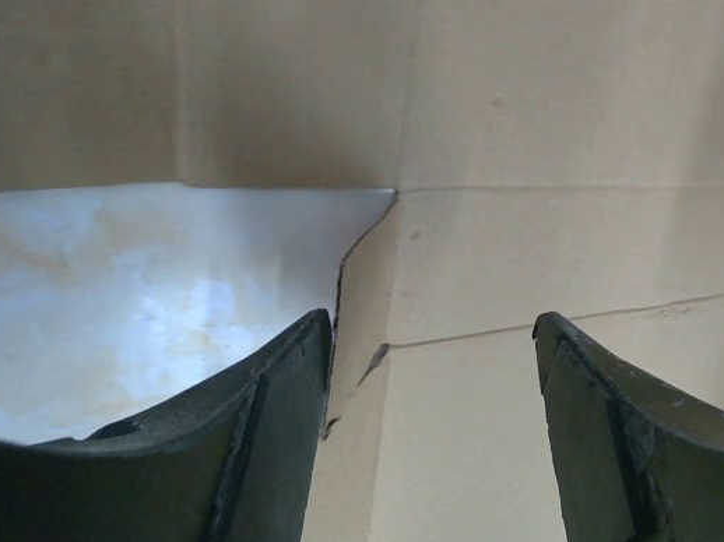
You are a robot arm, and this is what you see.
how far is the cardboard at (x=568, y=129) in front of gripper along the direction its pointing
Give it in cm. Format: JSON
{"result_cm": 8}
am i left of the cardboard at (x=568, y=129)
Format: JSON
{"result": true}
